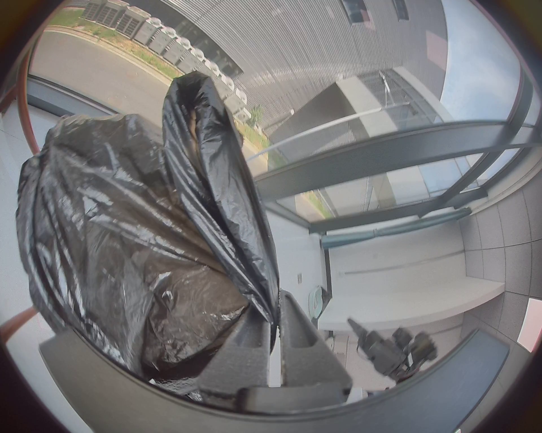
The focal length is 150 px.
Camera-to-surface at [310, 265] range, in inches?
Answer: 78.1in
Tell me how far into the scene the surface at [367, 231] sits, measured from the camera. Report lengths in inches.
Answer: 90.7in
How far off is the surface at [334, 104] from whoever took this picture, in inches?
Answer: 17.5in
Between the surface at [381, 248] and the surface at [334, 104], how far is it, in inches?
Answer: 107.9in
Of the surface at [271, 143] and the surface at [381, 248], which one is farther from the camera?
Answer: The surface at [381, 248]
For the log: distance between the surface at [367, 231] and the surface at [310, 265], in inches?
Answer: 49.3in
